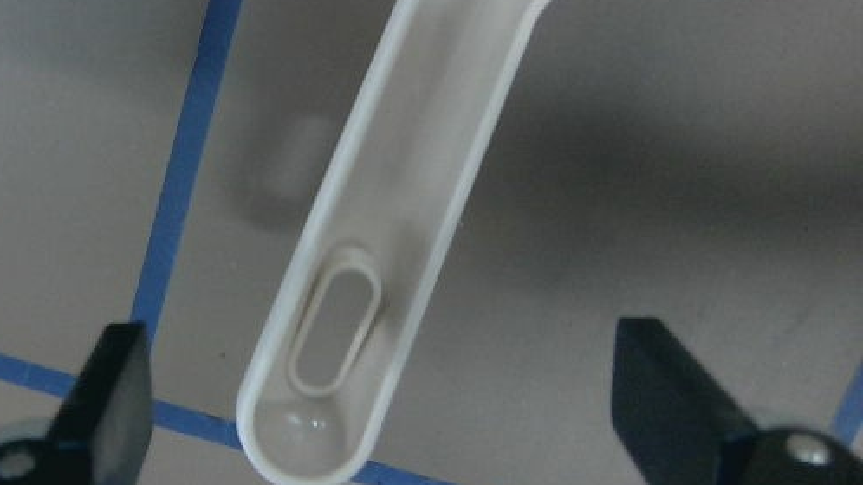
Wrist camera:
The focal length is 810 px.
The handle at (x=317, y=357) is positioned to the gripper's left.
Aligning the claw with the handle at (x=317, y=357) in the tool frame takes 0.02 metres left and 0.06 metres down.
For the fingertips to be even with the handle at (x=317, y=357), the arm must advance 0.10 metres.
